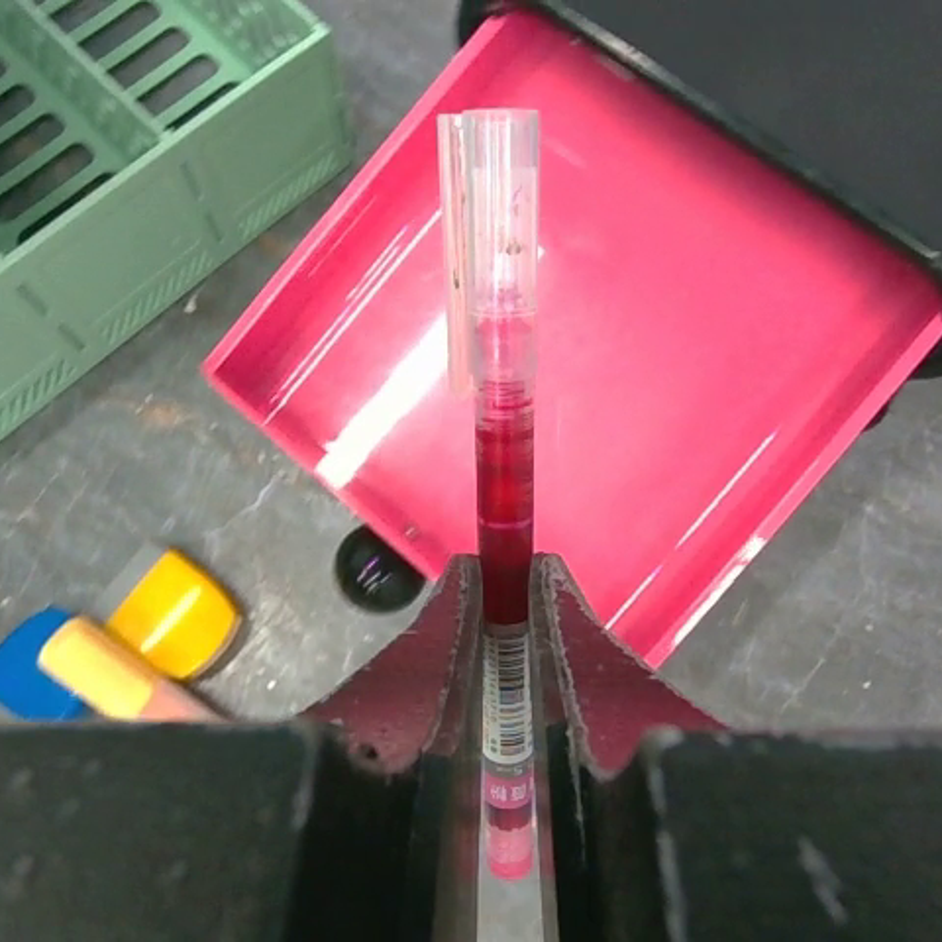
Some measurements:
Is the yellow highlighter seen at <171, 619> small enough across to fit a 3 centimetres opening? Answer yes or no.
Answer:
no
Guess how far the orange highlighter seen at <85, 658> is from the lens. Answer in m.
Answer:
around 0.327 metres
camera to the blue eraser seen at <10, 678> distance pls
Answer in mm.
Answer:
around 337 millimetres
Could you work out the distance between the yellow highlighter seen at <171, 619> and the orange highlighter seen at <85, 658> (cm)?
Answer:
around 3.5 centimetres
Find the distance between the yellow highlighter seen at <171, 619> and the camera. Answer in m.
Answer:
around 0.347 metres
